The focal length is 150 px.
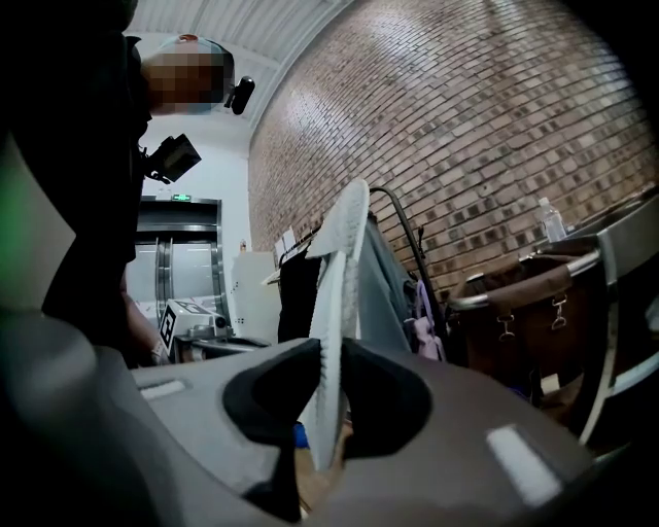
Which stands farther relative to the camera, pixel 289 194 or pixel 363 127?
pixel 289 194

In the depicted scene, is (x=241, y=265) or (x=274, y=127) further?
(x=274, y=127)

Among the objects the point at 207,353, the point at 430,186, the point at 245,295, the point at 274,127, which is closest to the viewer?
the point at 207,353

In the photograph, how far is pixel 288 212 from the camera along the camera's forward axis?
5.117 ft

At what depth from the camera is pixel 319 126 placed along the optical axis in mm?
1155

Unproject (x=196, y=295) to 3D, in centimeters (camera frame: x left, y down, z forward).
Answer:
(203.3, 49.4, 188.6)

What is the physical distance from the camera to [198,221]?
212.5cm

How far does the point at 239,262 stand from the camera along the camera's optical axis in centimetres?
163.0

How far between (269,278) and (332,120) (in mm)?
1366

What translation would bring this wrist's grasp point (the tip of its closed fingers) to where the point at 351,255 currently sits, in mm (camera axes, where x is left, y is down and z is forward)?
(-24, -59, 21)

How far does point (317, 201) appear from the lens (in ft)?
3.965

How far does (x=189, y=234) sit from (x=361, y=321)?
9.783 feet

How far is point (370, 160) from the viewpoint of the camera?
0.833m

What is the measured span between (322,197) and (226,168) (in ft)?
9.561

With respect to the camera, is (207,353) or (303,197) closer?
(207,353)

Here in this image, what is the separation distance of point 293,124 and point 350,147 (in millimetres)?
1207

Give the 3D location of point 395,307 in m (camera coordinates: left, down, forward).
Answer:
(-0.192, 0.131, 0.433)

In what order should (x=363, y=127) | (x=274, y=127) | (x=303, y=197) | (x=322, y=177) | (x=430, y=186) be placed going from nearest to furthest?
(x=430, y=186), (x=363, y=127), (x=322, y=177), (x=303, y=197), (x=274, y=127)

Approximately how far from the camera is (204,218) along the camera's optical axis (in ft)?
7.231

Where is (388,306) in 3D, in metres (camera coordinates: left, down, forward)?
(-0.133, 0.100, 0.342)

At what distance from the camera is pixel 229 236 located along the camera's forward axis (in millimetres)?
2345

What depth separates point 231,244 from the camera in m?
2.339

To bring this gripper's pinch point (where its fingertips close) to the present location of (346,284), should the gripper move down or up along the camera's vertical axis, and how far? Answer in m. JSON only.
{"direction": "up", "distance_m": 0.037}

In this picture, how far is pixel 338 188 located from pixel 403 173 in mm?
470

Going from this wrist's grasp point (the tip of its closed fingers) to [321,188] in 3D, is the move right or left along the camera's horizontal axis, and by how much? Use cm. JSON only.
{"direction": "left", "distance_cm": 6.8}

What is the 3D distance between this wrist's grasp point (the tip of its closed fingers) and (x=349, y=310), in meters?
0.028

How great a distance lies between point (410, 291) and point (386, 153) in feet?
2.500
